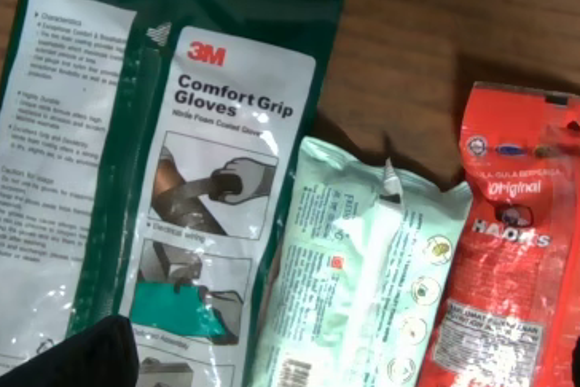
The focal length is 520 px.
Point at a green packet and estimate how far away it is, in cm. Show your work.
Pixel: (375, 223)
Endpoints: (276, 279), (434, 321)
Apparent span = sqrt((434 - 276)**2 + (321 - 279)**2) = 163 px
True span ~ 7.3 cm
Depth = focal length * true span / apparent span = 520 * 7.3 / 163 = 23.3 cm
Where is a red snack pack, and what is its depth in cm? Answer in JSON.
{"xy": [569, 156], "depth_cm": 23.2}
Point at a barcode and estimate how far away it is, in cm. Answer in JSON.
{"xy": [293, 376], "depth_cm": 23.0}
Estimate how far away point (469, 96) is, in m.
0.230
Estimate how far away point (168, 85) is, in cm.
22.3
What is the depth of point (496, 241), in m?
0.226
